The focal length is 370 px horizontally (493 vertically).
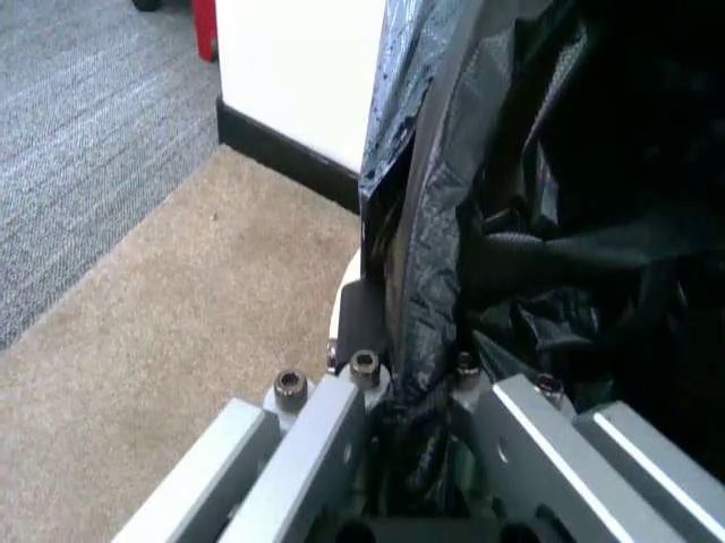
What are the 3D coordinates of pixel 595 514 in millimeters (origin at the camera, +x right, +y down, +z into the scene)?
(38, 29, 59)

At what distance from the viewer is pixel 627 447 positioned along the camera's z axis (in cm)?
7.1

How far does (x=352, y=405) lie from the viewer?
83 mm

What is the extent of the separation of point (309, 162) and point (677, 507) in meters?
0.551

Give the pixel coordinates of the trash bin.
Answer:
[436, 249]

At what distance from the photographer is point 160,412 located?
37.4 cm

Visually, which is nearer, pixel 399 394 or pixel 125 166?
pixel 399 394

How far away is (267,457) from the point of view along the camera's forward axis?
80mm

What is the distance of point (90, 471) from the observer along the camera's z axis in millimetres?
333

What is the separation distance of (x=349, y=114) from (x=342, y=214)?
0.116m

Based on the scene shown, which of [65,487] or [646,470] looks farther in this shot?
[65,487]

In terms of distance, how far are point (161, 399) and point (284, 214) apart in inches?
10.19

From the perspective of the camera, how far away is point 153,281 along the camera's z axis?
0.455 m

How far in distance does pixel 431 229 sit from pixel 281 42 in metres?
0.484

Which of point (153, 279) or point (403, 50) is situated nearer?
point (403, 50)

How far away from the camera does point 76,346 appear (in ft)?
1.285

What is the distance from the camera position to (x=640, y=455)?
2.73 inches

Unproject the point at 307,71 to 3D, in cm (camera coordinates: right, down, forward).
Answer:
(-7.1, -21.0, 50.5)
